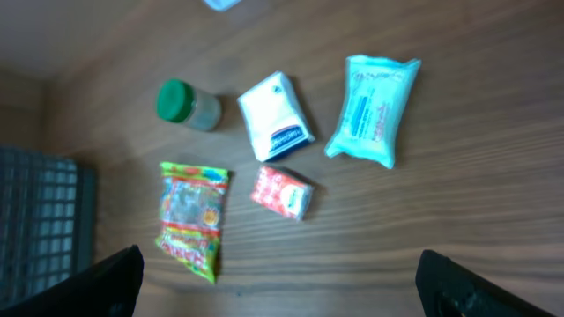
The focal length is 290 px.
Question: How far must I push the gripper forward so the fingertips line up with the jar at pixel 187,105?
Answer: Estimated 34.3cm.

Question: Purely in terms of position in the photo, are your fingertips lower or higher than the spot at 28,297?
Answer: In the photo, the fingertips appear higher than the spot at 28,297.

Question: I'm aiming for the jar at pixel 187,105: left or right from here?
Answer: From what I can see, left.

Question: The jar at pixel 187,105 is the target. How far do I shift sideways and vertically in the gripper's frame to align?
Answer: Go 13.9cm left and 3.4cm down.

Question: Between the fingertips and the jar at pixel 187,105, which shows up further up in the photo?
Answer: In the photo, the jar at pixel 187,105 appears further up.

